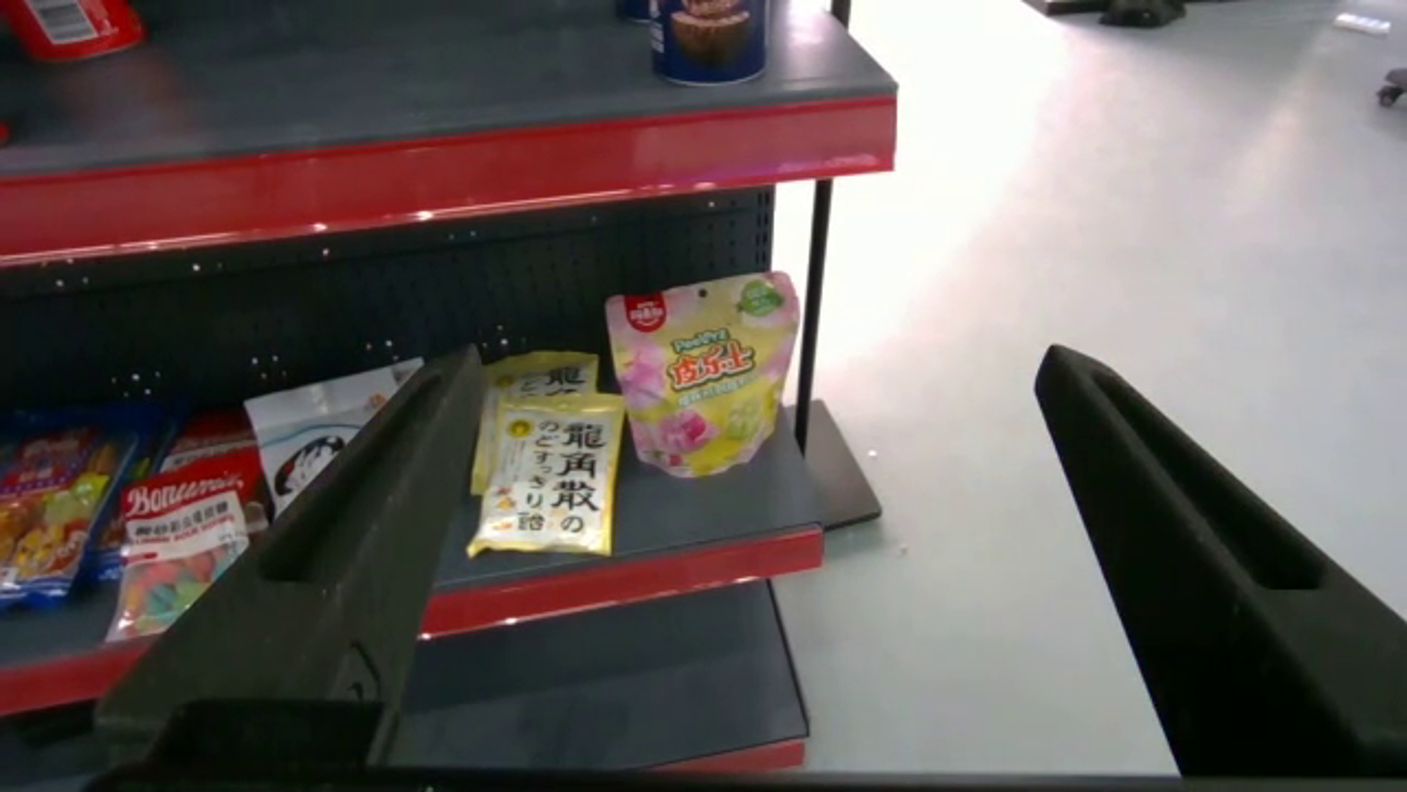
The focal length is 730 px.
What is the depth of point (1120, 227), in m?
2.075
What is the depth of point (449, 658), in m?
1.032
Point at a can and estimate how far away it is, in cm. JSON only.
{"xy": [695, 34], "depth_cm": 37.6}
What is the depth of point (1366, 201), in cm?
222.9
